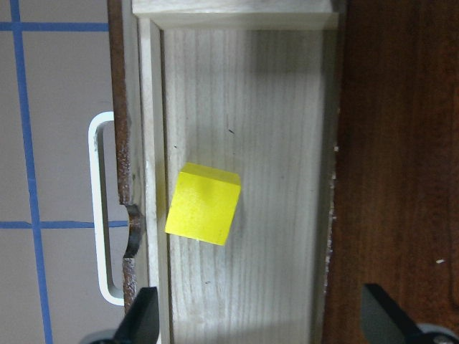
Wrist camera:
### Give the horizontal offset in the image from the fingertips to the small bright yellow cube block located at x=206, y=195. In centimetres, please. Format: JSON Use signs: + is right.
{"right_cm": -3.2}

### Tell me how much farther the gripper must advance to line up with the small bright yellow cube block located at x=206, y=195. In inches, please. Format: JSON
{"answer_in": 3.5}

